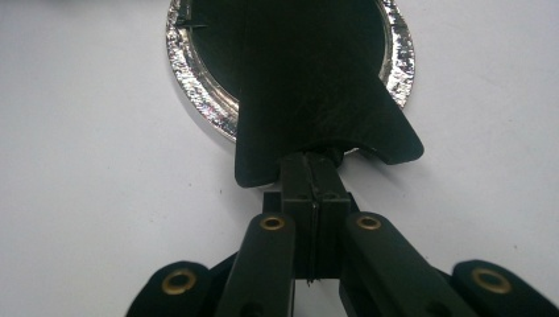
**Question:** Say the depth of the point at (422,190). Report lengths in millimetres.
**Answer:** 115 millimetres

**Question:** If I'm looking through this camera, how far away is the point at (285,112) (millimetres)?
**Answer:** 105 millimetres

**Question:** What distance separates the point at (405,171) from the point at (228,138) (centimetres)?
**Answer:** 7.4 centimetres

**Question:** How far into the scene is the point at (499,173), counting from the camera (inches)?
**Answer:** 4.7 inches

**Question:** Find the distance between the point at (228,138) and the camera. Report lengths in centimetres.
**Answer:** 11.4 centimetres

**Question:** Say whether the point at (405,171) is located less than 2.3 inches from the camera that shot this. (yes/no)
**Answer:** no

